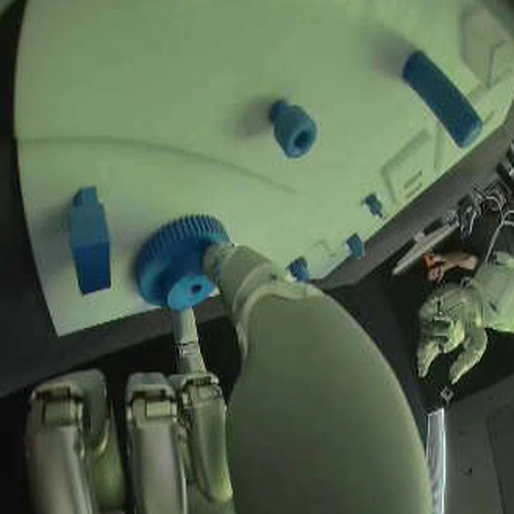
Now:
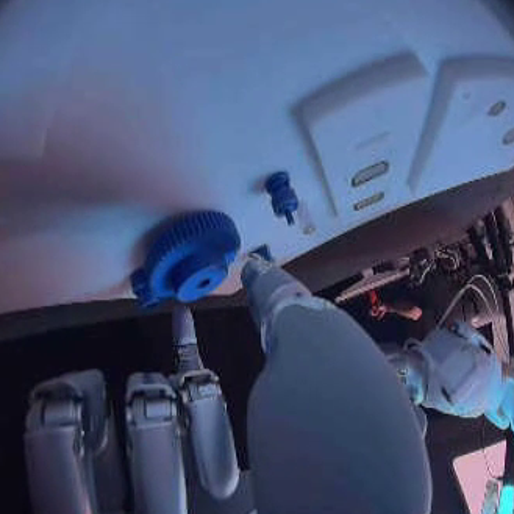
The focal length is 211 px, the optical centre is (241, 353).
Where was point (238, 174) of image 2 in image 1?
[355, 199]
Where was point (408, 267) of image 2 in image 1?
[457, 220]
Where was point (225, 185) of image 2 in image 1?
[349, 205]
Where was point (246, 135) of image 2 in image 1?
[363, 184]
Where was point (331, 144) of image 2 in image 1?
[395, 177]
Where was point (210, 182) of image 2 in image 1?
[344, 205]
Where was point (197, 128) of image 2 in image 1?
[349, 186]
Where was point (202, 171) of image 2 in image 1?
[344, 202]
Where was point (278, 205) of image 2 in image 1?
[374, 210]
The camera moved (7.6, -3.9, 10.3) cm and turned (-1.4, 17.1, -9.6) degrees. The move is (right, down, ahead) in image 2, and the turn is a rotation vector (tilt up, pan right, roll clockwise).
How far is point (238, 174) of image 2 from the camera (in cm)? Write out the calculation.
Same point in image 1: (355, 199)
Lens distortion: too large to triangulate
Estimated depth ≈ 8.5 cm
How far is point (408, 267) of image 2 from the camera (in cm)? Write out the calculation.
Same point in image 1: (457, 220)
Lens distortion: too large to triangulate
Estimated depth ≈ 115.9 cm
